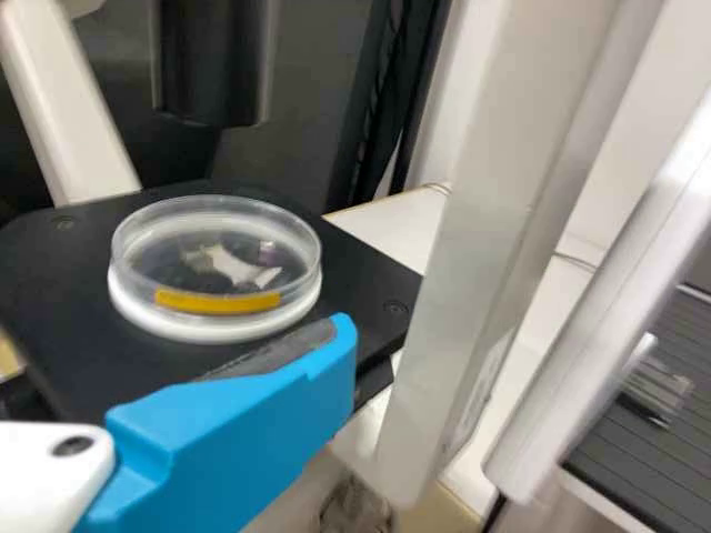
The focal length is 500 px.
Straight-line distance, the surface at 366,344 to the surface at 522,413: 0.066 metres.
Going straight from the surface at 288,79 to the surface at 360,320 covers 0.659 metres.
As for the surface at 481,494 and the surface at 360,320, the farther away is the surface at 481,494.
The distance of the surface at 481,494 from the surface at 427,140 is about 0.696 metres.
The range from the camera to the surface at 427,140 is 0.934 metres.
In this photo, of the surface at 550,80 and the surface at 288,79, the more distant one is the surface at 288,79.
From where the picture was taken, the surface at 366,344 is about 0.207 metres away.
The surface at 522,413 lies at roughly 0.171 metres from the camera.
